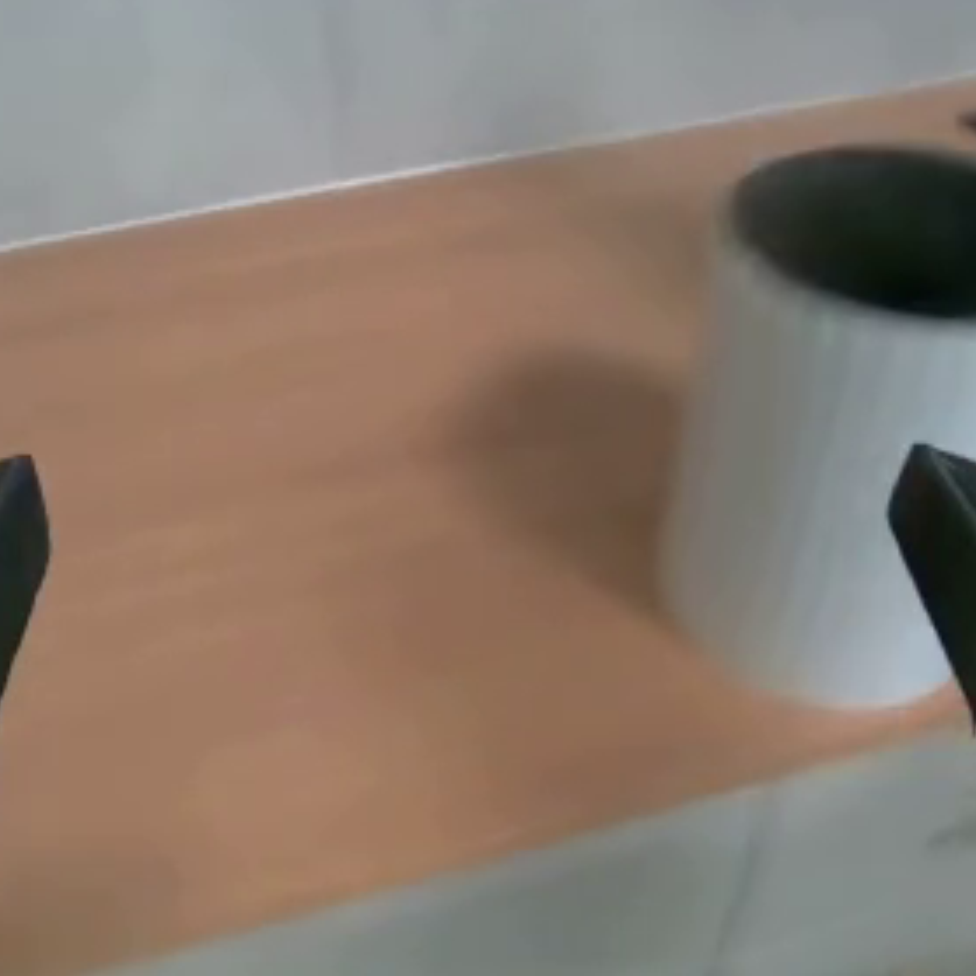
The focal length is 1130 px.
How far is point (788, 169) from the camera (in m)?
0.473
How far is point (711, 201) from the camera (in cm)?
86.7
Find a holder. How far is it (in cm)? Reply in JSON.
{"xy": [869, 425], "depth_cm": 41.0}
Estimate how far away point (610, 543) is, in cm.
59.3
